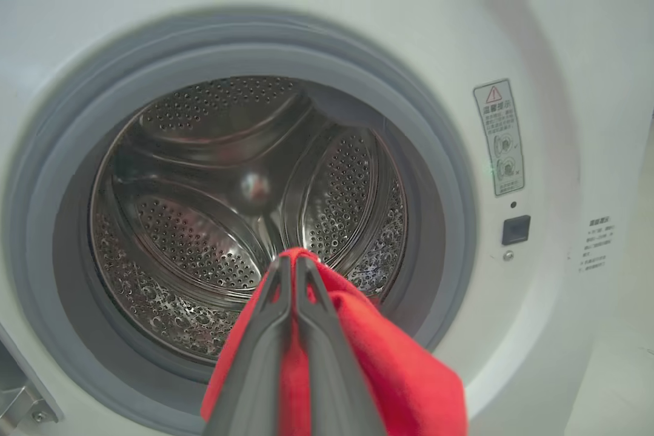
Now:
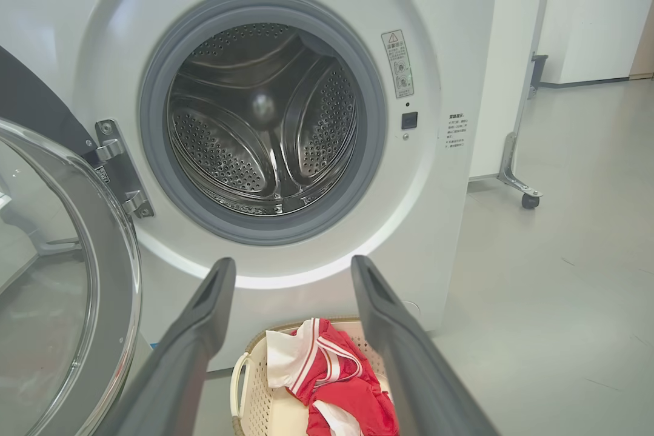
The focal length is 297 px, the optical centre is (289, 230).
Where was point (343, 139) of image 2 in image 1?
[393, 259]
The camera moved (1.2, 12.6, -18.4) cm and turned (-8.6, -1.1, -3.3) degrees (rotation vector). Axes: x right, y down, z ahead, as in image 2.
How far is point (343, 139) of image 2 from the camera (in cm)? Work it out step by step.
In image 1: (393, 259)
Lens distortion: small
Without the rotation = (393, 259) rotated by (8.6, 1.1, 3.3) degrees = (398, 220)
Disparity in y = 220 - 139 = 81 px
Pixels from centre = 220 - 230 = -10 px
Depth = (focal length * move down - pixels from centre * move ahead) / disparity = (297 * 12.6 - (-10) * (-18.4)) / 81 = (3742.2 - 184) / 81 = 3558.2 / 81 = 43.9 cm
